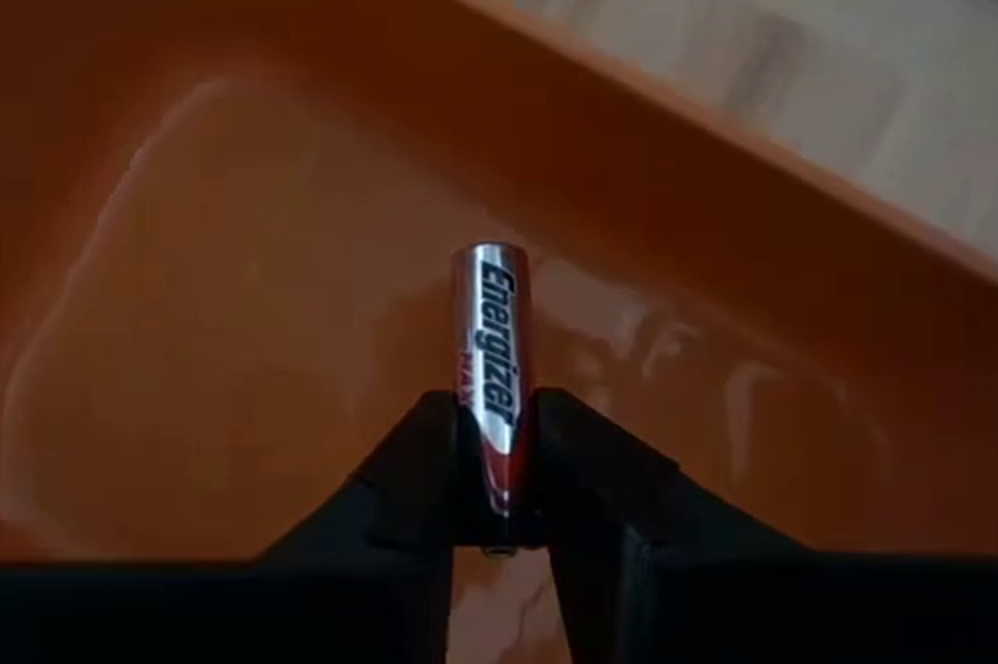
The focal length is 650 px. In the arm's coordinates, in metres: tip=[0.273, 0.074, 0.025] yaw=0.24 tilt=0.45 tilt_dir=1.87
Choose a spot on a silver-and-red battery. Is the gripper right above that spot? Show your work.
Silver-and-red battery: pixel (491, 265)
Where the gripper would land: (482, 423)
Offset right in the picture ≈ 0.001 m
Offset up in the picture ≈ 0.025 m
Picture right, in the arm's axes = (cos(yaw), sin(yaw)) = (cos(0.24), sin(0.24)) = (0.971, 0.238)
Picture up, in the arm's axes = (-sin(yaw), cos(yaw)) = (-0.238, 0.971)
Move = offset right × picture right + offset up × picture up = 0.001 × (0.971, 0.238) + 0.025 × (-0.238, 0.971) = (-0.005, 0.025) m
New position = tip + move = (0.273, 0.074) + (-0.005, 0.025) = (0.268, 0.099) m
Distance to move = √((-0.005)² + 0.025²) = 0.025 m
Lined up (within 0.02 m)? 0.025 ≥ 0.02, so no
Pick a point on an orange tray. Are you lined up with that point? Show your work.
Orange tray: pixel (175, 147)
Where the gripper would land: (482, 423)
Offset right in the picture ≈ -0.066 m
Offset up in the picture ≈ 0.058 m
Picture right, in the arm's axes = (cos(yaw), sin(yaw)) = (cos(0.24), sin(0.24)) = (0.971, 0.238)
Picture up, in the arm's axes = (-sin(yaw), cos(yaw)) = (-0.238, 0.971)
Move = offset right × picture right + offset up × picture up = -0.066 × (0.971, 0.238) + 0.058 × (-0.238, 0.971) = (-0.078, 0.041) m
New position = tip + move = (0.273, 0.074) + (-0.078, 0.041) = (0.195, 0.115) m
Distance to move = √((-0.078)² + 0.041²) = 0.088 m
Lined up (within 0.02 m)? 0.088 ≥ 0.02, so no
